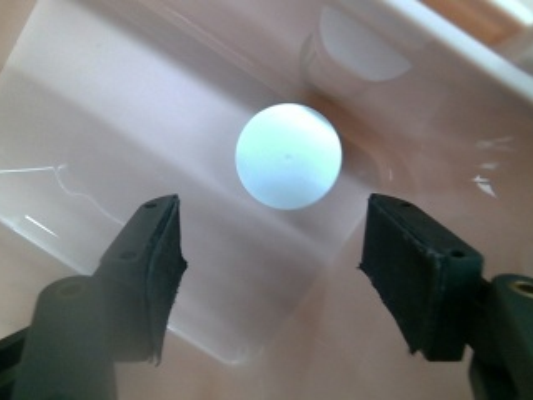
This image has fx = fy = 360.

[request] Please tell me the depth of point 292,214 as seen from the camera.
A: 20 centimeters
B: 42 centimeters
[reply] A
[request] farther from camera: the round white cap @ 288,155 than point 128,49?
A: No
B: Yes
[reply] A
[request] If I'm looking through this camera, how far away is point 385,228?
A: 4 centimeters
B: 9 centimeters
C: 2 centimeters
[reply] B
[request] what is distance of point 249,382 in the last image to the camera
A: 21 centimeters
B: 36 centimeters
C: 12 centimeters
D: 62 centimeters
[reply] A
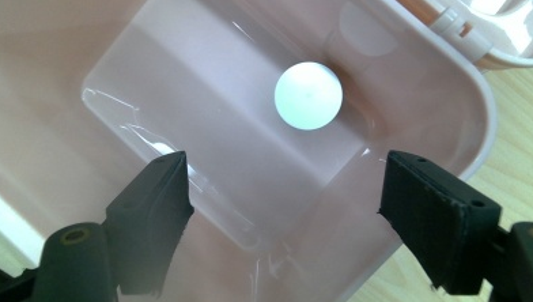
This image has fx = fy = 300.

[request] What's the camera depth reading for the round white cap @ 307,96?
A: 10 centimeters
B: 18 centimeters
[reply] B
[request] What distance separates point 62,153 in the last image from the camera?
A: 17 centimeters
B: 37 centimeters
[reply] A
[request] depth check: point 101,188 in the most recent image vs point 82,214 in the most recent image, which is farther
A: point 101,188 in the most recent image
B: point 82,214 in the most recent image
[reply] A
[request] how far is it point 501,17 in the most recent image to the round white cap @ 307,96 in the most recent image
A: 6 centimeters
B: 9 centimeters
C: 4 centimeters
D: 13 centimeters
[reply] B
